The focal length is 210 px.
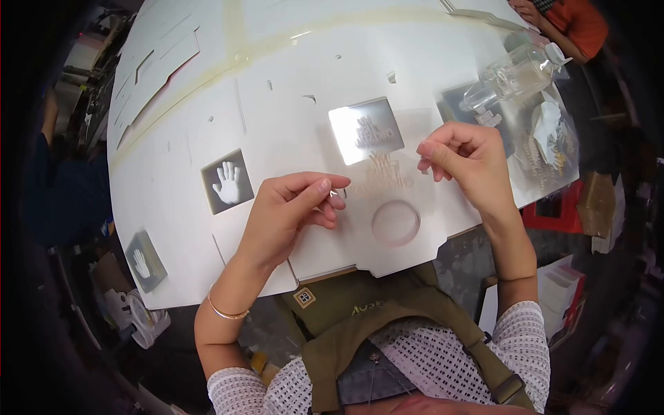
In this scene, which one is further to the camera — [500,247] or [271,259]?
[500,247]

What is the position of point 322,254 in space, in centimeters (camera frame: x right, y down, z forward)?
(-3.7, 5.2, 30.8)

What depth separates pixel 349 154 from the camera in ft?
0.910

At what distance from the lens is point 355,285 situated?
15.59 inches

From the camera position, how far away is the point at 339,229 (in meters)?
0.296

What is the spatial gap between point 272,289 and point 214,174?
20.5cm

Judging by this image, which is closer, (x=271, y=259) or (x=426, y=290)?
(x=271, y=259)

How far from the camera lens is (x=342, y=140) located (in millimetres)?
274

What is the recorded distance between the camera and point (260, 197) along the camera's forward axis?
203 mm

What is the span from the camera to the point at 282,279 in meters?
0.311

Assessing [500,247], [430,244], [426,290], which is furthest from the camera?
[426,290]

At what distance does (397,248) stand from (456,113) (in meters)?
0.221

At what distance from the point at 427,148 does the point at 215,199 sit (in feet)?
0.995

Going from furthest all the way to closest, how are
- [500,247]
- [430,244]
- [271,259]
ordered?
[430,244] > [500,247] > [271,259]

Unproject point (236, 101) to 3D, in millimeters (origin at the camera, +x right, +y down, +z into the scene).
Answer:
(-172, -181, 261)

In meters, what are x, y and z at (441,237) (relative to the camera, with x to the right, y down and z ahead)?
(0.142, 0.028, 0.299)

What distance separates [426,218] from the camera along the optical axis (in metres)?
0.295

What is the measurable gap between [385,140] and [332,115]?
8.1 centimetres

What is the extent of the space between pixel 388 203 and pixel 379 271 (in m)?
0.102

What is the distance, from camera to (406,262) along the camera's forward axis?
0.307 meters

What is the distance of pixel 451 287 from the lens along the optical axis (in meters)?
1.164

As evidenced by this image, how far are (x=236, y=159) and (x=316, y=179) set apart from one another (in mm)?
158
